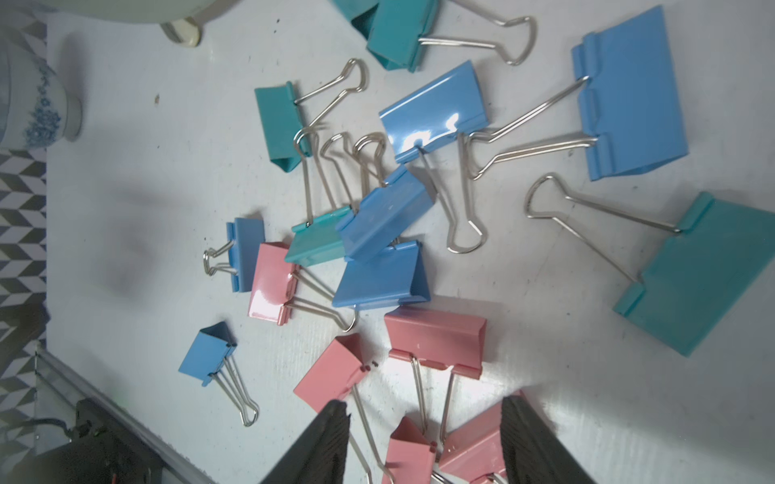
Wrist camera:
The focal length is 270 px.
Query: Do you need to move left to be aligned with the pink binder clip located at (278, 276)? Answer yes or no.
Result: yes
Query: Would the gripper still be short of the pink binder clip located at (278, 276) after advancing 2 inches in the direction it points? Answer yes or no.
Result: yes
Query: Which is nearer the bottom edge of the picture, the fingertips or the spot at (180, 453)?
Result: the spot at (180, 453)
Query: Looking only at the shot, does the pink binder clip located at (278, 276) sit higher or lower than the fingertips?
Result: higher
